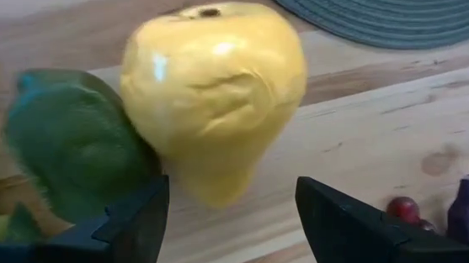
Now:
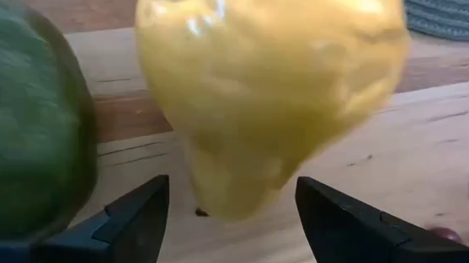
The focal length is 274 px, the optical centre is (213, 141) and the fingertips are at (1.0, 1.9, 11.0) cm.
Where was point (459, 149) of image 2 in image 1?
[411, 133]
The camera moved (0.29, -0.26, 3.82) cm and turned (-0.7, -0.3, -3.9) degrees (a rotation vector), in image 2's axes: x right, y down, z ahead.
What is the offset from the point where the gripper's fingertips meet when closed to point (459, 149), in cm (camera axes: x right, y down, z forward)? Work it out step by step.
In image 1: (411, 133)
Lens distortion: small
Corrected for the turn = (411, 133) rotated by (0.7, 0.3, 3.9) degrees = (413, 143)
Parallax in x = 413 - 459 = -46 px
Pixels from centre = 413 - 213 = 200 px
Depth = (focal length * move right - pixels from centre * move ahead) / parallax = (274 * 0.29 - 200 * 3.82) / (-46) = (79.46 - 764) / (-46) = -684.54 / (-46) = 14.9 cm
Right of the camera: about 13.6 cm
Down from the camera: about 0.4 cm
Offset = (right, down, depth) - fingertips = (13.6, 0.4, 14.9) - (1.0, 1.9, 11.0) = (12.6, -1.5, 3.9) cm
If I closed now, would that point be between the fingertips? no
